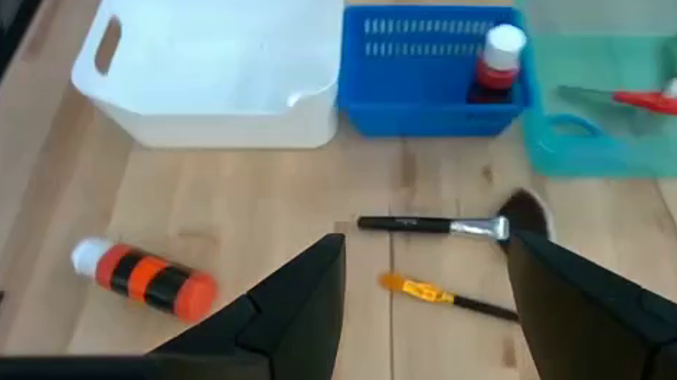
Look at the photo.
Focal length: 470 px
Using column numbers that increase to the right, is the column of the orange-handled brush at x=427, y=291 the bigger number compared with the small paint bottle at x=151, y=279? yes
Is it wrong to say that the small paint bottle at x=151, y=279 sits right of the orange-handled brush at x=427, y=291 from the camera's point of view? yes
